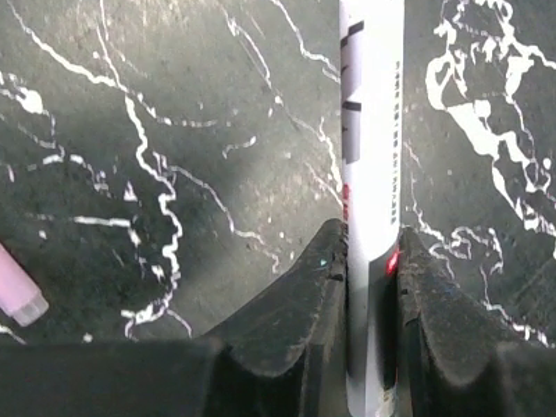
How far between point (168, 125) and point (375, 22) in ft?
0.46

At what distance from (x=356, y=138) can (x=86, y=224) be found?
0.14 metres

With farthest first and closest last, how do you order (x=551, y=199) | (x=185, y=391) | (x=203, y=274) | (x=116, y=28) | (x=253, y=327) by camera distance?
(x=551, y=199)
(x=203, y=274)
(x=116, y=28)
(x=253, y=327)
(x=185, y=391)

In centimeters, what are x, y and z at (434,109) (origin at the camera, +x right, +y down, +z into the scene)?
(6.4, -4.1, 23.9)

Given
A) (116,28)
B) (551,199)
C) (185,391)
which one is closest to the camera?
(185,391)

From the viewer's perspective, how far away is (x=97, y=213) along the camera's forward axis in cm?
21.5

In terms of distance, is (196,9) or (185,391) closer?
(185,391)

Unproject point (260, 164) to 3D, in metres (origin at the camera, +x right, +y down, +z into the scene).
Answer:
(-0.006, -0.016, 0.225)

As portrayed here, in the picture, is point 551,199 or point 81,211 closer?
point 81,211

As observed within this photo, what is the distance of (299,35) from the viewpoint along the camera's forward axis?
0.22 metres

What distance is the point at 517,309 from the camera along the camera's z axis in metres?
0.27

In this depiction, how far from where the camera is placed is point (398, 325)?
114mm

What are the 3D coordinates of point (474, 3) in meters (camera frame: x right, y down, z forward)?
(0.081, -0.085, 0.235)

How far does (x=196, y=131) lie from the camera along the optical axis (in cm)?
21.8

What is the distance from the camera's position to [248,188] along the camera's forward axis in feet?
0.74

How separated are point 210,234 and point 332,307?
0.13 metres

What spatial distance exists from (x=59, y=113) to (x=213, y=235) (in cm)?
6.5

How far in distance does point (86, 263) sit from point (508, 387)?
198 mm

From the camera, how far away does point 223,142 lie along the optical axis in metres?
0.22

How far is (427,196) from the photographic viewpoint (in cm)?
24.5

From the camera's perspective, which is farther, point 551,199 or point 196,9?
point 551,199

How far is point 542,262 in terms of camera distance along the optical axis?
26.5 cm
